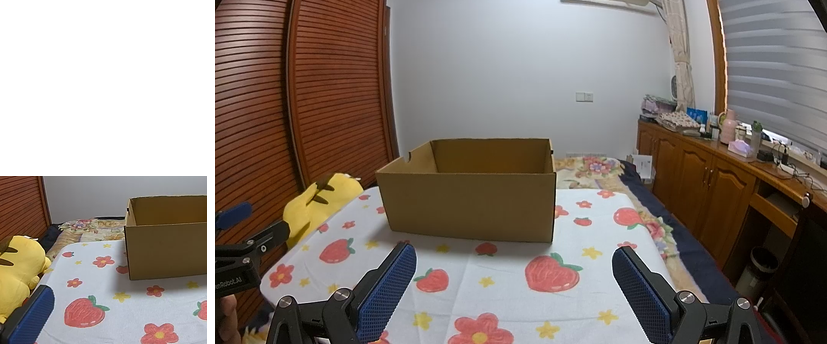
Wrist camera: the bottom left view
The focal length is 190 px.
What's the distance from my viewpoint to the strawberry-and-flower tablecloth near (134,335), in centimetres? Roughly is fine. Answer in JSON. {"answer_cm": 27}
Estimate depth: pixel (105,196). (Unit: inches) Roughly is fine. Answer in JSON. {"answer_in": 86}
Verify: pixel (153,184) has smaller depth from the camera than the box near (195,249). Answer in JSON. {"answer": false}
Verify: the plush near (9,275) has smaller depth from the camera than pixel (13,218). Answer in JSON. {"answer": true}
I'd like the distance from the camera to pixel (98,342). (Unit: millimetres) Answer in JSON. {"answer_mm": 267}
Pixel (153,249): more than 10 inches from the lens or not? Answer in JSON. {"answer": true}
